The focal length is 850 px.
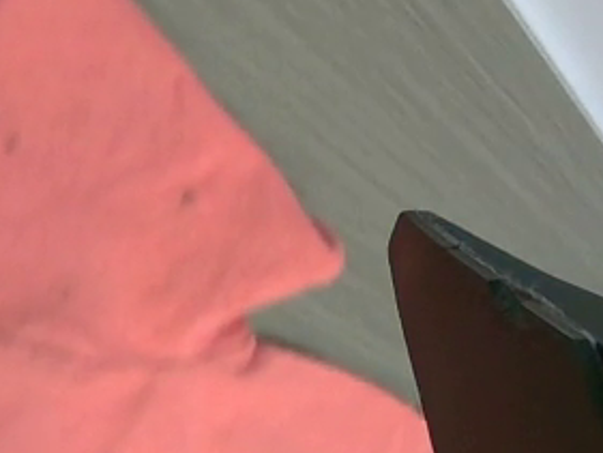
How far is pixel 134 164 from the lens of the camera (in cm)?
32.2

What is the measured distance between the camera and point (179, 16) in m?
0.320

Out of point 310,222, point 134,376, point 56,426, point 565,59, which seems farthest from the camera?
point 565,59

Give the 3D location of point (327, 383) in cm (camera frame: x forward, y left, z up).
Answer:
(45.0, -1.1, -7.8)

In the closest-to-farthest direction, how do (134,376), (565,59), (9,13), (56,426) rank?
1. (9,13)
2. (56,426)
3. (134,376)
4. (565,59)

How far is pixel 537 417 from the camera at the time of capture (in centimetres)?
10.3

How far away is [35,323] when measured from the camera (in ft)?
1.009

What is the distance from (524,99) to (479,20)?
0.076 meters

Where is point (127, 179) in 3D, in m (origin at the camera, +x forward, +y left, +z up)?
(0.321, 0.067, 0.018)

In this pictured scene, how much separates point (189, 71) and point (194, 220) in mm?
63

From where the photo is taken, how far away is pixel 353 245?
43.8cm

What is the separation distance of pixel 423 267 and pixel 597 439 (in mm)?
50

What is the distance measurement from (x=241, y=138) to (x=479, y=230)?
21.1 centimetres

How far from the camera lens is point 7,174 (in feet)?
0.926

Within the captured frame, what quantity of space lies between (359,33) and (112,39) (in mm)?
143

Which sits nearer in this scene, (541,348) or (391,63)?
(541,348)

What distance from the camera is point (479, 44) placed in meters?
0.477

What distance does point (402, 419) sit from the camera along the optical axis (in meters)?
0.510

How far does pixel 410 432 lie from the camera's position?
521mm

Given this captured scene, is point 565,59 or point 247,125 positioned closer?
point 247,125

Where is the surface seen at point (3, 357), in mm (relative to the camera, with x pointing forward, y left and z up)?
(301, 108, -48)

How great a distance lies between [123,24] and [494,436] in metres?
0.229

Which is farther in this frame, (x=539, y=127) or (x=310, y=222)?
(x=539, y=127)
